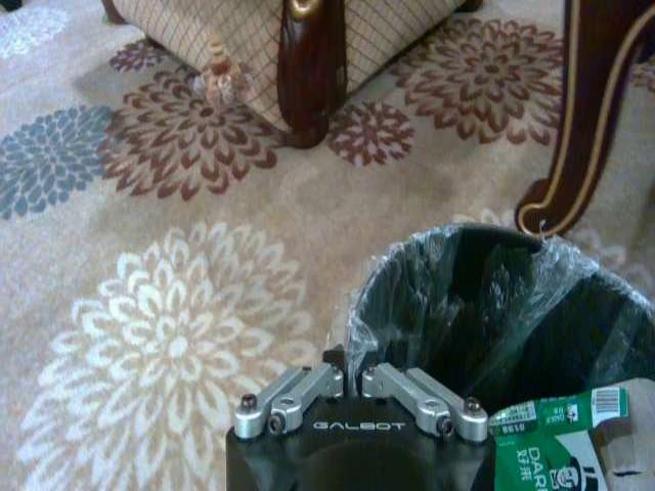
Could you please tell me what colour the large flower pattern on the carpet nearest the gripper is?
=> The large flower pattern nearest the gripper is white.
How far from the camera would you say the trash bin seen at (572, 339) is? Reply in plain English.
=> Along the camera's viewing axis, the trash bin seen at (572, 339) is 26.8 cm out.
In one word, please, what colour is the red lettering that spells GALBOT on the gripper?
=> White
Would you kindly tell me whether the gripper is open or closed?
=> The gripper appears to be closed.
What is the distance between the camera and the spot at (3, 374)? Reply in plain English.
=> The spot at (3, 374) is at a depth of 57.0 cm.
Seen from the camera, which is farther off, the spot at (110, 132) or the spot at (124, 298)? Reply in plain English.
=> Of the spot at (110, 132) and the spot at (124, 298), the more remote from the camera is the spot at (110, 132).
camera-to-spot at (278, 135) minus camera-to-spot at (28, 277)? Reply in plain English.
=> How much farther the spot at (278, 135) is than the spot at (28, 277) from the camera: 22.1 cm.
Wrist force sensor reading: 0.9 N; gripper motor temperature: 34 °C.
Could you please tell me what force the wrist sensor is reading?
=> The wrist force sensor is reading 0.9 N.
